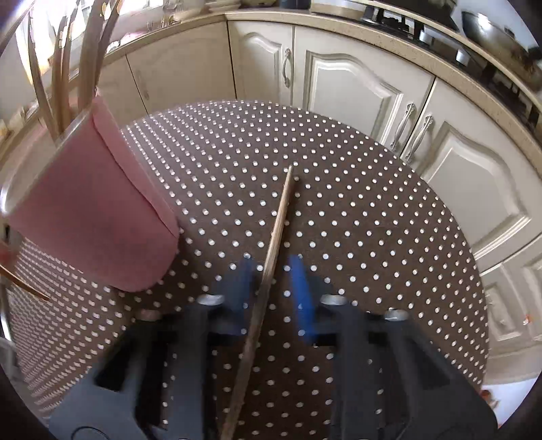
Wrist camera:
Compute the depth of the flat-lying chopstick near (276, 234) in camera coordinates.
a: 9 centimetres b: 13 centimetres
b

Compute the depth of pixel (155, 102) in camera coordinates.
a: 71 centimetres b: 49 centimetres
a

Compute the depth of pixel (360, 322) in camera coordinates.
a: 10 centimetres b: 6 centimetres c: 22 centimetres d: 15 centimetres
b

